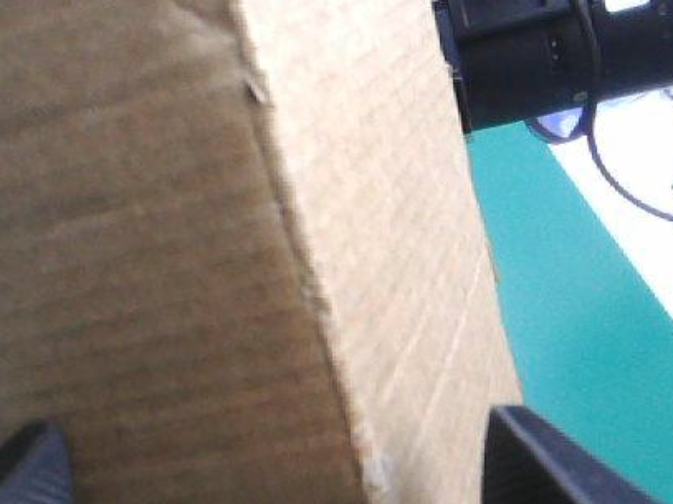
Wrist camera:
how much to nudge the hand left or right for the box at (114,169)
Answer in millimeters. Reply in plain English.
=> I'd say 21mm left.
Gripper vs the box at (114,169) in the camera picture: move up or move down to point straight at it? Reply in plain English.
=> The gripper should go up.
